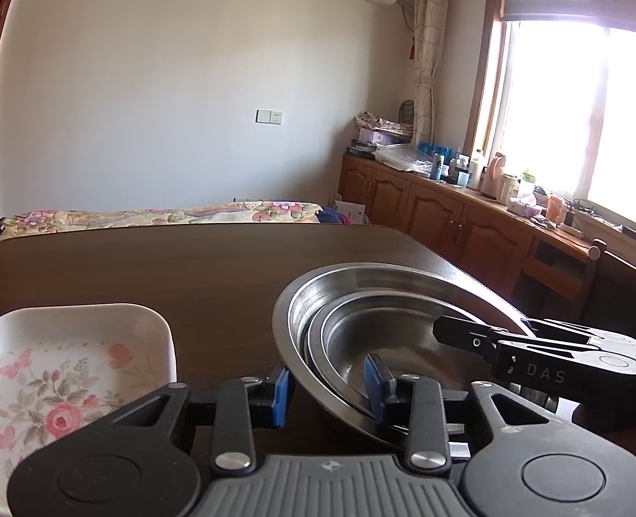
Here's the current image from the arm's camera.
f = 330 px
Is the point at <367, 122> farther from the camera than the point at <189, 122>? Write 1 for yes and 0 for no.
1
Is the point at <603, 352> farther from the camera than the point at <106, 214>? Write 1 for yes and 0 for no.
0
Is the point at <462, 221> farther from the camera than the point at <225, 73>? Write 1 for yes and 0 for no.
0
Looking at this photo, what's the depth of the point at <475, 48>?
162 centimeters
